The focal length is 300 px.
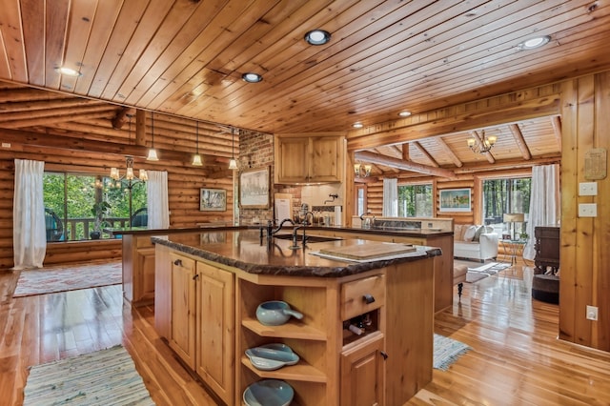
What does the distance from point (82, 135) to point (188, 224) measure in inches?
133

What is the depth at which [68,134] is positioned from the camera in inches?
266

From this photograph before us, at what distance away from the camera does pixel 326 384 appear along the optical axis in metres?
1.52

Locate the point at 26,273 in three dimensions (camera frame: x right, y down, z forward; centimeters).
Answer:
(-543, 136, 585)

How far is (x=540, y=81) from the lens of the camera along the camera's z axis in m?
3.00

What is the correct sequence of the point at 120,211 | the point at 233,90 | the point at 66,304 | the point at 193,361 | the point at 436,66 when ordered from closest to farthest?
the point at 193,361, the point at 436,66, the point at 233,90, the point at 66,304, the point at 120,211

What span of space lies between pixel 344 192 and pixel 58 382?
3818 mm

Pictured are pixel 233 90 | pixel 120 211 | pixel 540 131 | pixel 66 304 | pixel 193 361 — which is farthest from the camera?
pixel 120 211

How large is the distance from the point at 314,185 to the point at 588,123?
3.42 meters

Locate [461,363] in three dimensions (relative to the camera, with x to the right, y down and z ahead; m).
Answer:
(1.27, 1.30, 2.43)

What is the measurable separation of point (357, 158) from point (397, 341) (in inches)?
226

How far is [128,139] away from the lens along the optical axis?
759 centimetres

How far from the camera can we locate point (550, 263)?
14.1 feet

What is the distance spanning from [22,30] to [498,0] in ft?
10.3

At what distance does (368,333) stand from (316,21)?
2001 millimetres

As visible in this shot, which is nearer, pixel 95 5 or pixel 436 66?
pixel 95 5

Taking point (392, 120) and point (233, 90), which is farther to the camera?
point (392, 120)

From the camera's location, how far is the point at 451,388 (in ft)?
6.82

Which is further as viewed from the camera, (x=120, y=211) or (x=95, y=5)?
(x=120, y=211)

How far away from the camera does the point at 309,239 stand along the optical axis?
2980mm

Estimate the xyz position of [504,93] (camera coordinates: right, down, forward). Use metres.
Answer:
(2.24, -1.22, 3.37)

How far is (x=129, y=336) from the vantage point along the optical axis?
2.94 m

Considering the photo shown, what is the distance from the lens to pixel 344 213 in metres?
4.79
